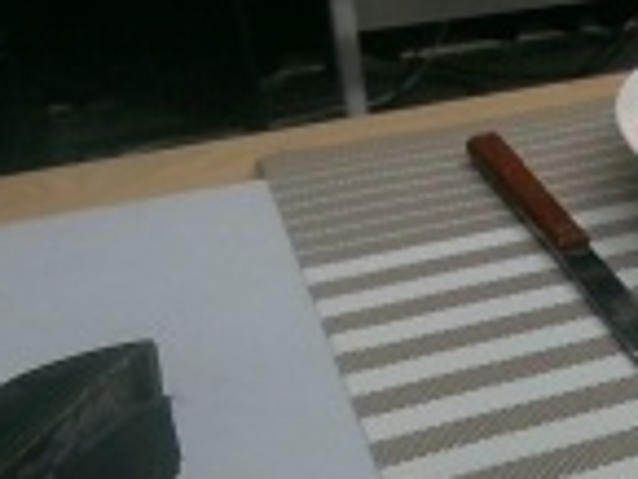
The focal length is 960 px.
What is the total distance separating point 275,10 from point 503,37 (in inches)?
23.03

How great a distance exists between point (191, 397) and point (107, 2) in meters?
1.592

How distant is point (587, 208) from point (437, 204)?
6.1 centimetres

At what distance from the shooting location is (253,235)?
15.39 inches

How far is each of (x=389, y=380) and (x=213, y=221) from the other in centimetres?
13.3

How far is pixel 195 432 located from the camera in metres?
0.292

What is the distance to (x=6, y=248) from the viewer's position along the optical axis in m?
0.411

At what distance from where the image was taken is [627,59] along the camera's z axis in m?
2.168

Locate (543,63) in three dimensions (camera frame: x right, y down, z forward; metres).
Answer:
(0.520, -0.409, 2.208)

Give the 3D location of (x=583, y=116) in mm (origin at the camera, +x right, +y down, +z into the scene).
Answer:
(125, -60, 449)

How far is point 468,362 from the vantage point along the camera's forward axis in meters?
0.298

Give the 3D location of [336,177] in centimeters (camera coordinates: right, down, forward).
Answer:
(1.0, -2.6, 42.8)

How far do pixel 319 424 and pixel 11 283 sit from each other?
0.152 m

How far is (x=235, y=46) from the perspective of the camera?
5.681 feet

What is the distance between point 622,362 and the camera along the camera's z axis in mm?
285

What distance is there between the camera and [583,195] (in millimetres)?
381

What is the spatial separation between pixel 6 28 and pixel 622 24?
53.06 inches

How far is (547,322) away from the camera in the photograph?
31.0cm
